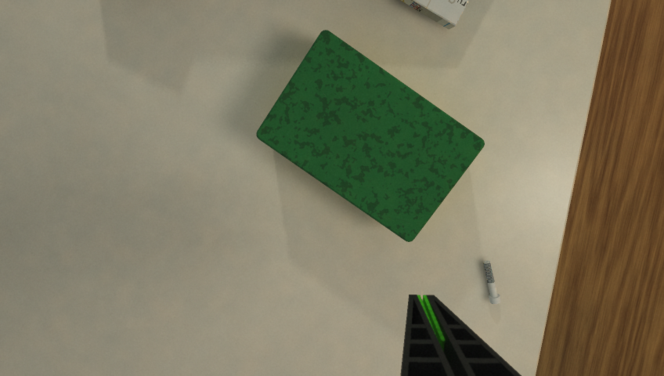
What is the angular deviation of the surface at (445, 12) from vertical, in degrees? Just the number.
79

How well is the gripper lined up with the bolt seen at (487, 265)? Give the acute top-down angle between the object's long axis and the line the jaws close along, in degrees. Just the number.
75

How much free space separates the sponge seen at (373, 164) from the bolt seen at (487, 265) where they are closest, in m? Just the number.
0.048

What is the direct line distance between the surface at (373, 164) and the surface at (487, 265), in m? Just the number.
0.094

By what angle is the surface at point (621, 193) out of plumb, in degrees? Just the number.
0

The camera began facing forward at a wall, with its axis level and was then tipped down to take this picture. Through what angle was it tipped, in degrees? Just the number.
82

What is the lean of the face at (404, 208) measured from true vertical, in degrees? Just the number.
90

